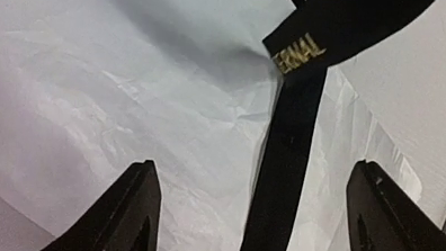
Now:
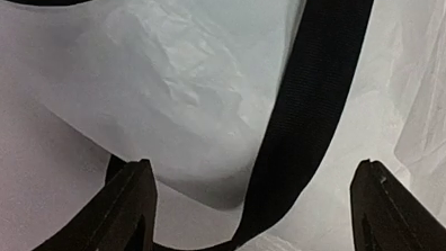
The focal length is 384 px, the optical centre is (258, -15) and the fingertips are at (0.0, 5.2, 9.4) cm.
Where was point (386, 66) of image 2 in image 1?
[318, 205]
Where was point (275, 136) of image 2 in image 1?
out of view
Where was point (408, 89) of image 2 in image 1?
[333, 219]
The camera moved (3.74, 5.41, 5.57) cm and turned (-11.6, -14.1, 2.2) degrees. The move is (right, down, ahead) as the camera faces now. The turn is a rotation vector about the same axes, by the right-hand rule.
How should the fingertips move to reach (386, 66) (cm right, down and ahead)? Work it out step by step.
Same point in image 1: (318, 205)
Lens distortion: too large to triangulate
Depth ≈ 15.6 cm
Right of the camera ≈ 5.5 cm
Down from the camera ≈ 3.5 cm
Offset = (right, down, depth) − fingertips = (5.5, 3.5, 15.6) − (0.0, 5.2, 9.4) = (5.5, -1.7, 6.2) cm
Between the fingers? no
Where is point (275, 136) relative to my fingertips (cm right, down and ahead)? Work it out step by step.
Same point in image 1: out of view, so can't triangulate
Depth ≈ 13.0 cm
Right of the camera ≈ 0.6 cm
Down from the camera ≈ 5.4 cm
Offset = (right, down, depth) − fingertips = (0.6, 5.4, 13.0) − (0.0, 5.2, 9.4) = (0.6, 0.2, 3.6) cm
Between the fingers? no
